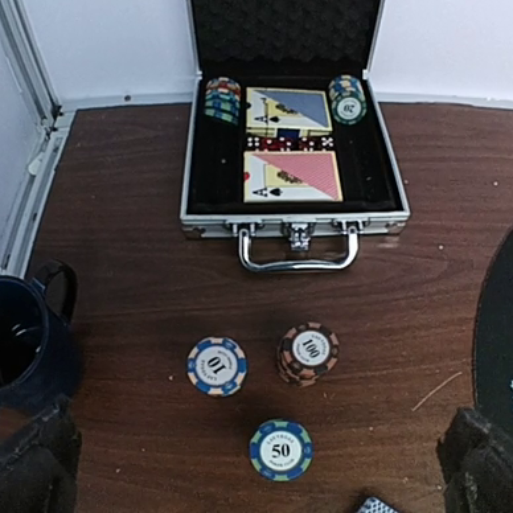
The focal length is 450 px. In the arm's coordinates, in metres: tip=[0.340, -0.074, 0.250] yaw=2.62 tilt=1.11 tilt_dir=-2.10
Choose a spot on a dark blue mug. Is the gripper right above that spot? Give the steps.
Dark blue mug: at (9, 351)
Where the gripper would land: (256, 490)
Gap right in the picture ≈ -0.209 m
Gap up in the picture ≈ 0.092 m
Picture right, in the arm's axes = (cos(yaw), sin(yaw)) = (cos(2.62), sin(2.62)) = (-0.867, 0.498)
Picture up, in the arm's axes = (-sin(yaw), cos(yaw)) = (-0.498, -0.867)
Move = gap right × picture right + gap up × picture up = -0.209 × (-0.867, 0.498) + 0.092 × (-0.498, -0.867) = (0.135, -0.184) m
Goal = tip + move = (0.340, -0.074) + (0.135, -0.184) = (0.475, -0.258) m
Distance to move = √(0.135² + (-0.184)²) = 0.228 m
Lined up (within 0.02 m)? 0.228 ≥ 0.02, so no
